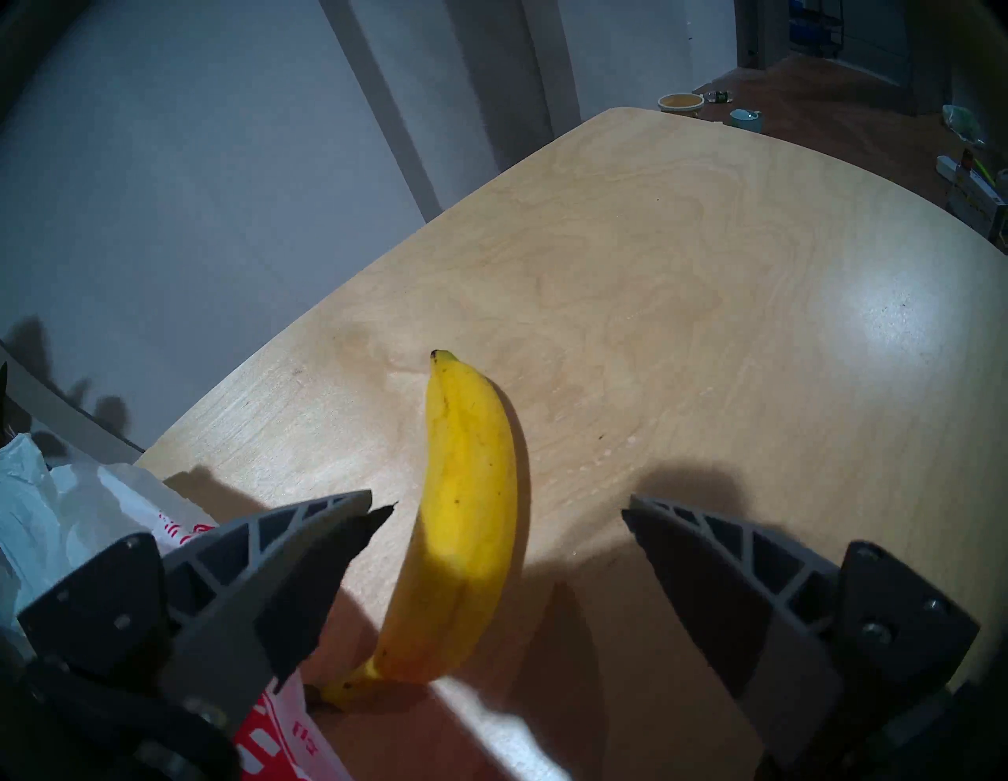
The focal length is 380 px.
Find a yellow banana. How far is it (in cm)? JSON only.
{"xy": [464, 518], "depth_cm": 12.1}
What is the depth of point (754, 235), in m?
0.200
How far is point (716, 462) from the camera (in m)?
0.141
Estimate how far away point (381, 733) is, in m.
0.118
